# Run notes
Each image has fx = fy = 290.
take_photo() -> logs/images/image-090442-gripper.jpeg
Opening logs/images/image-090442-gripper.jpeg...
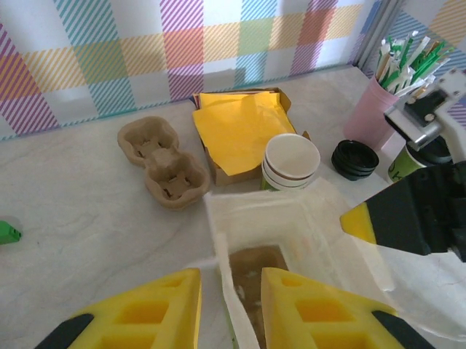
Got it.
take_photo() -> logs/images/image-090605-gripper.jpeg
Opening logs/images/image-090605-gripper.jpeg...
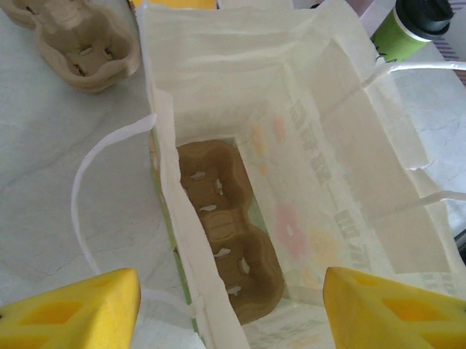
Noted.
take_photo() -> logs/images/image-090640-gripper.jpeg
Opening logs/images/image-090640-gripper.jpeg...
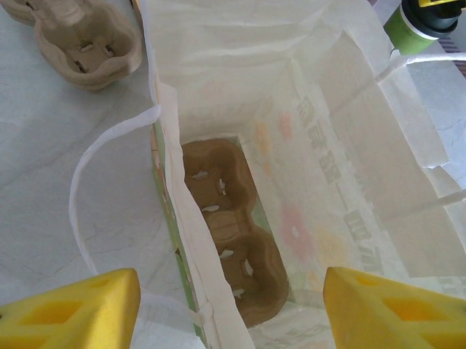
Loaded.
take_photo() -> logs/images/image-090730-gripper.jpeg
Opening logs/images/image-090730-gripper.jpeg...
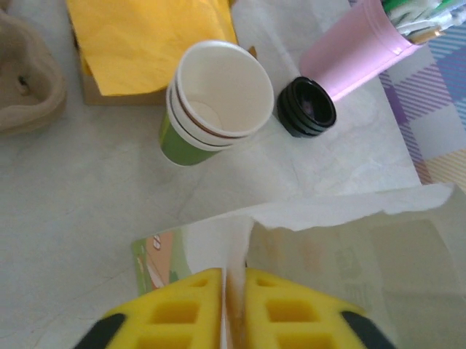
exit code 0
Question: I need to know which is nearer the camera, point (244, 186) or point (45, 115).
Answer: point (45, 115)

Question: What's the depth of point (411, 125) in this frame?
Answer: 61.0 cm

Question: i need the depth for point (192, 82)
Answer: 26.8 cm

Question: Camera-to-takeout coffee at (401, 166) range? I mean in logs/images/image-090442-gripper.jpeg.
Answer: 56.6 cm

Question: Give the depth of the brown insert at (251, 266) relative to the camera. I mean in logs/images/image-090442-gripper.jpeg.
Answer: 46.4 cm

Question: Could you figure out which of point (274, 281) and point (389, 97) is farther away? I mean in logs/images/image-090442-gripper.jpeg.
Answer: point (389, 97)

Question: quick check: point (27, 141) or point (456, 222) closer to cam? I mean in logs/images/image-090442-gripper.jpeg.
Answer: point (456, 222)

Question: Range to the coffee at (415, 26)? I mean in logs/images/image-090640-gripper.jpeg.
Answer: 41.1 cm

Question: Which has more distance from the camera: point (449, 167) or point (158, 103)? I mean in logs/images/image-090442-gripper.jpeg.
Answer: point (158, 103)

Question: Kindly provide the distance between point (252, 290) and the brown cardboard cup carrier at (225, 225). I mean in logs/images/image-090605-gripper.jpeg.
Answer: 8.2 cm

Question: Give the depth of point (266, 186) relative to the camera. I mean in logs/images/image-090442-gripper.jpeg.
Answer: 49.6 cm

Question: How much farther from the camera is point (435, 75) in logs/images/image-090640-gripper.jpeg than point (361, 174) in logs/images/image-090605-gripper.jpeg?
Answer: 35.2 cm

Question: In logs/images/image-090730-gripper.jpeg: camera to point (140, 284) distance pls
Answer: 29.0 cm

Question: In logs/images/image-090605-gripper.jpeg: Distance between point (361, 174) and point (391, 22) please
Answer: 38.0 cm

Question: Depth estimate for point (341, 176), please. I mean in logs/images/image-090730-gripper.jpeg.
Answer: 46.9 cm

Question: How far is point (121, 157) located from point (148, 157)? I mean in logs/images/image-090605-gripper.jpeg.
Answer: 3.4 cm

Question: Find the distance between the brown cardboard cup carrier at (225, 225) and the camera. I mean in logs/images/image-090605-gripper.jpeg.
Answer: 34.8 cm

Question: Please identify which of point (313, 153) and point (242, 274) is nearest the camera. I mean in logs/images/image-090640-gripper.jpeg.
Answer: point (313, 153)

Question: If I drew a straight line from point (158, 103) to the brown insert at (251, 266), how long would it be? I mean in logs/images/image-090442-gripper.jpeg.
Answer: 46.4 cm

